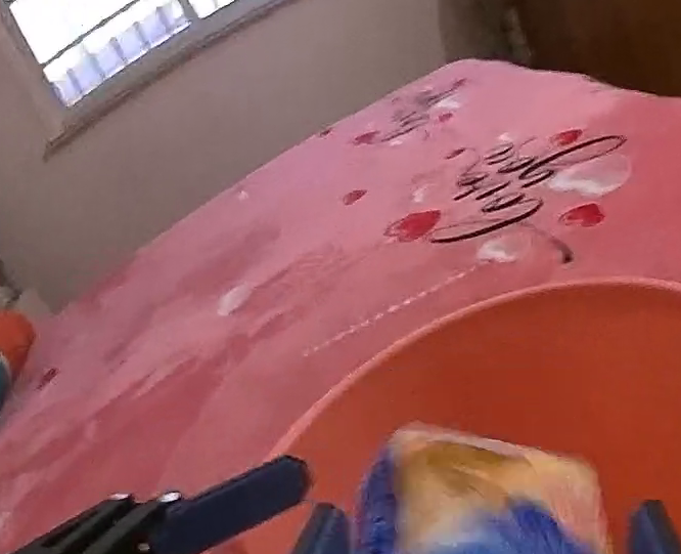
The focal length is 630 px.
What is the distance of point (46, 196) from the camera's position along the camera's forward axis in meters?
2.511

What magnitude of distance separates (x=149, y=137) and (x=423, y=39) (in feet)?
3.995

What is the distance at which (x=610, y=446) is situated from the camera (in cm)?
25.3

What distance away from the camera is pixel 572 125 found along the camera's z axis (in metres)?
0.924

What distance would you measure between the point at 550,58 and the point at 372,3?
778 mm

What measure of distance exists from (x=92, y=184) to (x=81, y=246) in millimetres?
268

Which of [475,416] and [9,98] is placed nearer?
[475,416]

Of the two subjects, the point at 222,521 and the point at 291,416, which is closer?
the point at 222,521

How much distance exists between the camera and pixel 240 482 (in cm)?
19.7

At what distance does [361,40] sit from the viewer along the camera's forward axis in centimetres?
255.0

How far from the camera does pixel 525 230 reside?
74.3 centimetres

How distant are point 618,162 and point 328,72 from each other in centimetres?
199.2

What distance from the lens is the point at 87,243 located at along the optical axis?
2.612 meters

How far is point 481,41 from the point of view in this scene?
103.50 inches

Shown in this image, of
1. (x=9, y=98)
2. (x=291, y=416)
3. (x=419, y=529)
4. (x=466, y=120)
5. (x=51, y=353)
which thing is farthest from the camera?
(x=9, y=98)

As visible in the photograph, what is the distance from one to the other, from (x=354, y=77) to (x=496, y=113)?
157.4cm

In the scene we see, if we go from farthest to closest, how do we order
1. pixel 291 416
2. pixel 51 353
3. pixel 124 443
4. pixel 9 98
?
1. pixel 9 98
2. pixel 51 353
3. pixel 124 443
4. pixel 291 416

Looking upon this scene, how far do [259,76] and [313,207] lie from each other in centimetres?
153.8

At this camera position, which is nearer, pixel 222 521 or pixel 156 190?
pixel 222 521

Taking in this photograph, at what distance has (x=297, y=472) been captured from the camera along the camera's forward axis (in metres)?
0.206

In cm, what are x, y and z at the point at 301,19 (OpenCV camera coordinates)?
(-20.8, -106.3, 248.2)

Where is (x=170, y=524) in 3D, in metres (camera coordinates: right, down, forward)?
(-0.057, 0.075, 0.184)

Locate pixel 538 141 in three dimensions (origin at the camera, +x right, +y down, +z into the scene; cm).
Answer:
(29.9, -21.6, 93.4)
